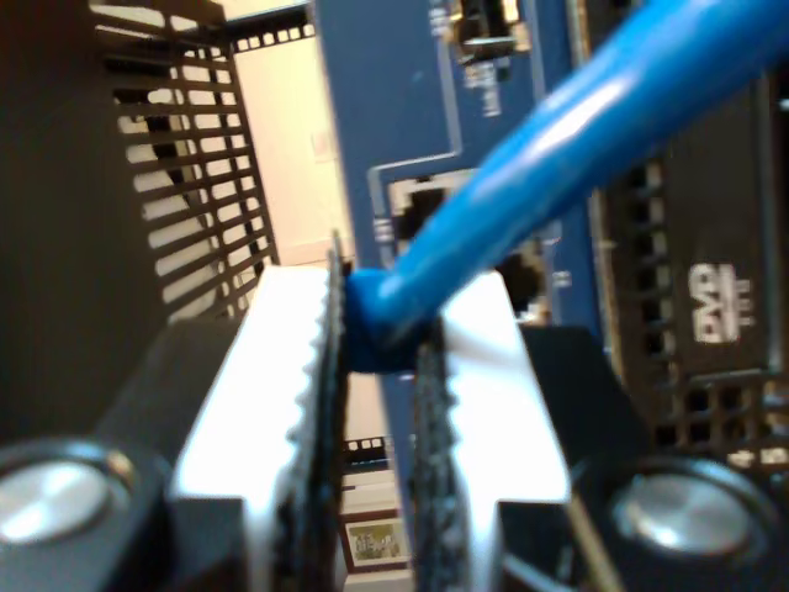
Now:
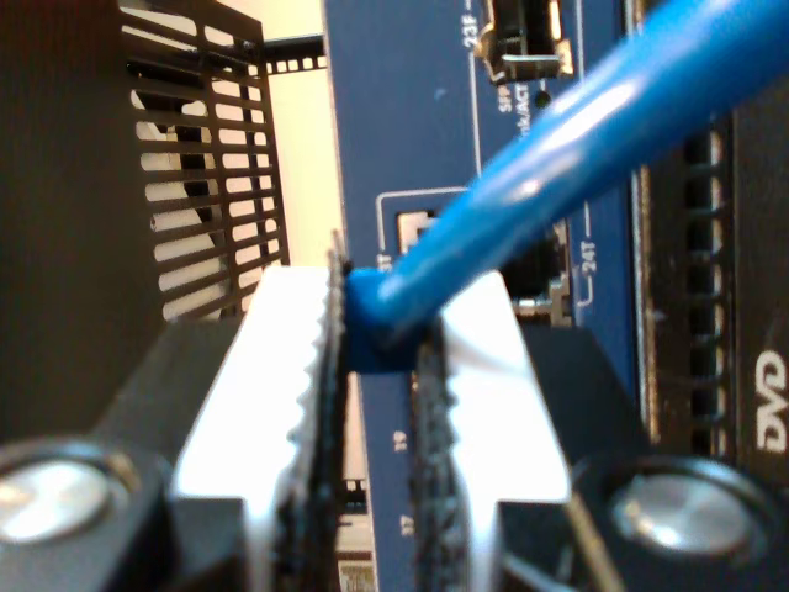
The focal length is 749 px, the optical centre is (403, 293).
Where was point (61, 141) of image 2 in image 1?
[52, 141]
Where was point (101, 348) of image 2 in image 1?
[111, 333]
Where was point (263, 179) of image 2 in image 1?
[240, 159]
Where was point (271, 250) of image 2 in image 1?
[256, 228]
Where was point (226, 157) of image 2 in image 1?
[204, 141]
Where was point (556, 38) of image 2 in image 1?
[512, 20]
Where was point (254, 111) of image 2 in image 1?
[225, 94]
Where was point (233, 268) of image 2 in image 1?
[222, 248]
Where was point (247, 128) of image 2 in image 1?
[219, 112]
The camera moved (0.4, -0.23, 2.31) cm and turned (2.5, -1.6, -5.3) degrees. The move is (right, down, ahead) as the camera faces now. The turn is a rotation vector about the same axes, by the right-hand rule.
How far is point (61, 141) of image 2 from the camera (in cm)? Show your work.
Same point in image 1: (52, 141)
Lens distortion: small
With the camera's turn undone = (52, 141) rotated by (-2.5, 1.6, 5.3) degrees = (94, 146)
Parallax in x = 94 - 61 = 33 px
Pixels from centre = 94 - 403 = -309 px
Depth = (focal length * move right - pixels from centre * move ahead) / parallax = (749 * 0.4 - (-309) * 2.31) / 33 = (299.6 - (-713.79)) / 33 = 1013.39 / 33 = 30.7 cm
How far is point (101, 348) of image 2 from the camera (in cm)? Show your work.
Same point in image 1: (111, 333)
Lens distortion: small
With the camera's turn undone = (111, 333) rotated by (-2.5, 1.6, 5.3) degrees = (130, 339)
Parallax in x = 130 - 101 = 29 px
Pixels from centre = 130 - 403 = -273 px
Depth = (focal length * move right - pixels from centre * move ahead) / parallax = (749 * 0.4 - (-273) * 2.31) / 29 = (299.6 - (-630.63)) / 29 = 930.23 / 29 = 32.1 cm
